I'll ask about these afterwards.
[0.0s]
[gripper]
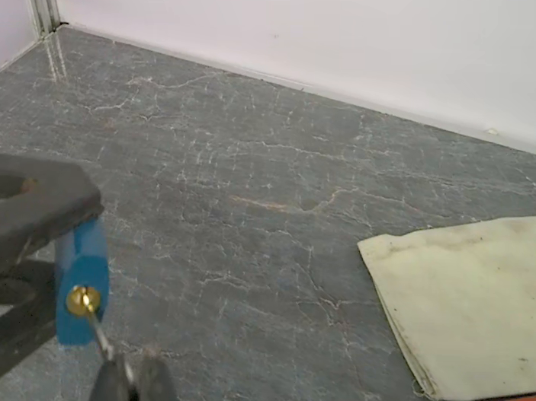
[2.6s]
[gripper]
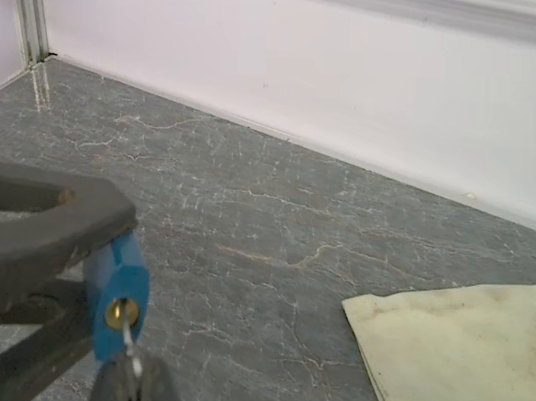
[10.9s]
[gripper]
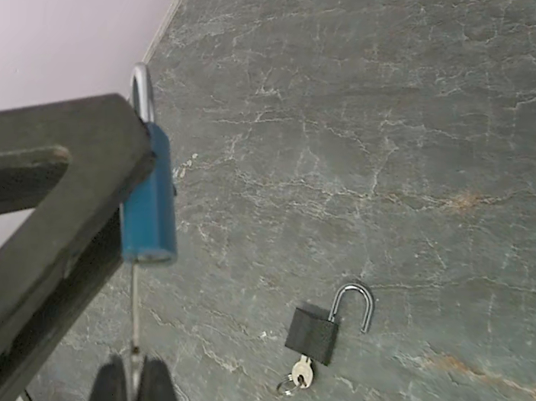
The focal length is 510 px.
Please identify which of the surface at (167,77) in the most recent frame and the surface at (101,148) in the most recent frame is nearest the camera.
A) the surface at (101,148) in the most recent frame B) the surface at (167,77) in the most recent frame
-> A
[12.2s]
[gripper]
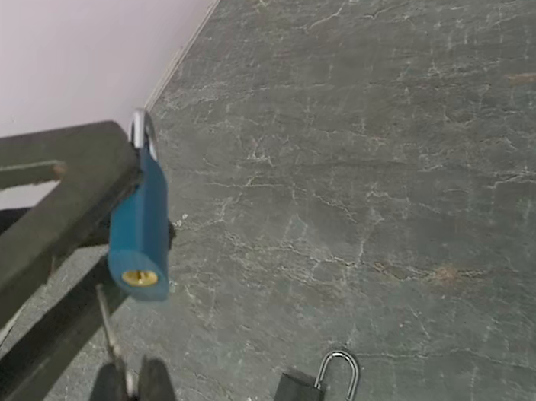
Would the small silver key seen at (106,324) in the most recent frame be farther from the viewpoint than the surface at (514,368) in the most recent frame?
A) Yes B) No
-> B
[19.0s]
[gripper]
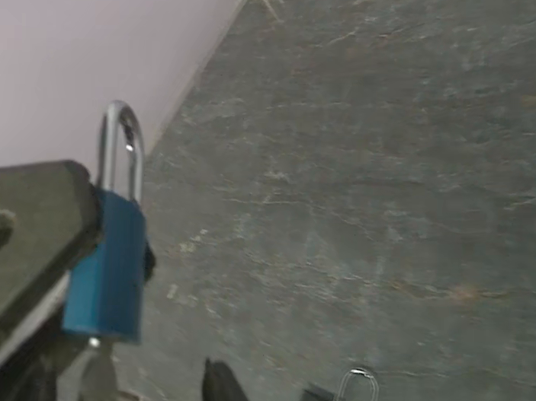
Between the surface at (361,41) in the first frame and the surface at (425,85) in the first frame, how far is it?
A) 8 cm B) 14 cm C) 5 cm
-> A
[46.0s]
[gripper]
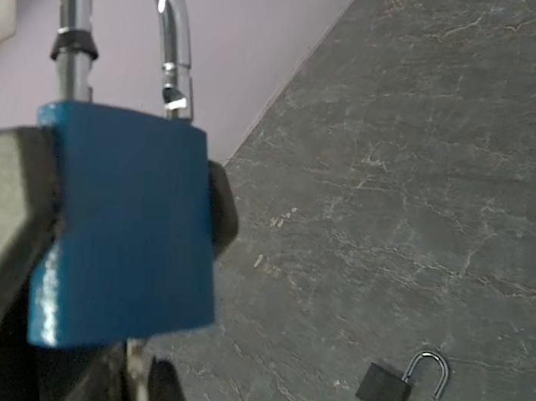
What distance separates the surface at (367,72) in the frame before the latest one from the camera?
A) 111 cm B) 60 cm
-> B
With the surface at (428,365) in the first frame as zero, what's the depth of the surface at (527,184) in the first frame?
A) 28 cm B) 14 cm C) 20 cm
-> B
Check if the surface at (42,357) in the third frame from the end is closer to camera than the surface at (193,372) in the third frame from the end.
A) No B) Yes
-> B
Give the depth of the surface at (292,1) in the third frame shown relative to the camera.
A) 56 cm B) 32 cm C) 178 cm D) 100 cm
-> A
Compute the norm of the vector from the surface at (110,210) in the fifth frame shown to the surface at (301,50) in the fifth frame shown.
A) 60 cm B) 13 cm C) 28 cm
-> A
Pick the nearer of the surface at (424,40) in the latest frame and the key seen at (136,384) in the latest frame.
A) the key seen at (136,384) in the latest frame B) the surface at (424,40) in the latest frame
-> A
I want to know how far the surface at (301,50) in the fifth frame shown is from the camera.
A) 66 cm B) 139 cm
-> A
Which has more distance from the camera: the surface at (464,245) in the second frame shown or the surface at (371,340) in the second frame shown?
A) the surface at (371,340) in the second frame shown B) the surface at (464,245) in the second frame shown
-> B
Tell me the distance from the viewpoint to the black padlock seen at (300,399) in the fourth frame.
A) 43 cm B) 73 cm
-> A
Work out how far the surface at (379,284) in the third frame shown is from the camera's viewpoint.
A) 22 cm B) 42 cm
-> B
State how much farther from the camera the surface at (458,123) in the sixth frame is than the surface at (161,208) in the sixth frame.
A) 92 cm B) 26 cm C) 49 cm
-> C
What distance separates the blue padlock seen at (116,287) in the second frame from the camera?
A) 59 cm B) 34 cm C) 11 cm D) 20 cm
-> C
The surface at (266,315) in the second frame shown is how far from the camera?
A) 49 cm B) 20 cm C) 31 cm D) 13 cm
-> A
